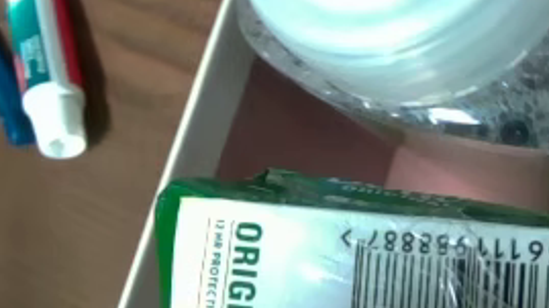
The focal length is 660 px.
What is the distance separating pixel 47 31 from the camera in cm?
28.0

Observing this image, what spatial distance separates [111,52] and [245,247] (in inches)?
8.80

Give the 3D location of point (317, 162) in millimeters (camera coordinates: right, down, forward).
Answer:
(11, 2, 166)

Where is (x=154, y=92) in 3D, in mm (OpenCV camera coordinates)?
(-44, -23, 267)

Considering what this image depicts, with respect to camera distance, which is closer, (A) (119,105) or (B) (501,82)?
(B) (501,82)

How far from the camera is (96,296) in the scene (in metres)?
0.26

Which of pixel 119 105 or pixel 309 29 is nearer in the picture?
pixel 309 29

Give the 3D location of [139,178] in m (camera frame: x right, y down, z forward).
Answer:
(-0.050, 0.010, 0.262)

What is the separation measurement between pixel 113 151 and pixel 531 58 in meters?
0.21

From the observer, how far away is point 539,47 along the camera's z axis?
80 millimetres

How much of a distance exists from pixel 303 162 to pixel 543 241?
9.7 centimetres

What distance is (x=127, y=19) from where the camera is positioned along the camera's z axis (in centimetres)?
28.3

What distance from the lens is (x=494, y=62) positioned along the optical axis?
78 millimetres

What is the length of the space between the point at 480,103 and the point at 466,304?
0.094 feet

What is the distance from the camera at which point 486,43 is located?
7.5 cm

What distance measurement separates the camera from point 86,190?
0.902ft

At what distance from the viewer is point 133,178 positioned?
0.864 feet

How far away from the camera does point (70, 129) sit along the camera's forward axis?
0.26 meters

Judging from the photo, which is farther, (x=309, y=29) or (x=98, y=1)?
(x=98, y=1)
